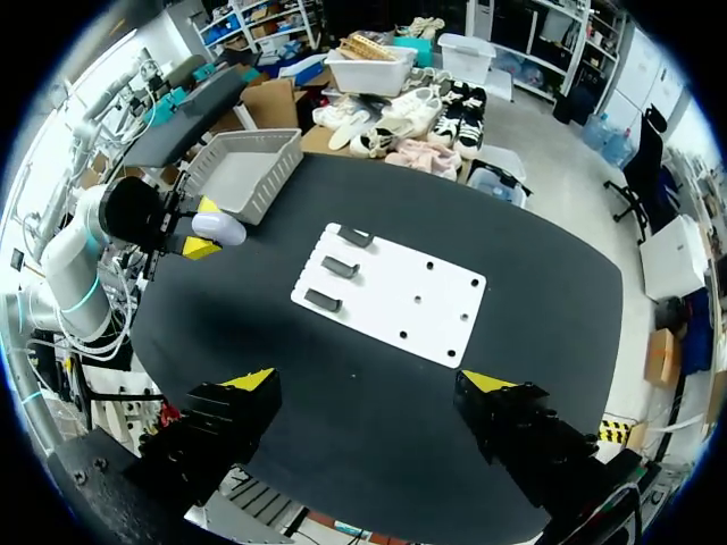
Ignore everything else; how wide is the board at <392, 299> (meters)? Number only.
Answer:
0.159
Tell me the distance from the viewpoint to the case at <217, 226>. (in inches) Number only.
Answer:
6.9
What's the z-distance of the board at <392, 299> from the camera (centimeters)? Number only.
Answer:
37.9
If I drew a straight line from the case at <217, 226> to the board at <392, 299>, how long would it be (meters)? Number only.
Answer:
0.275
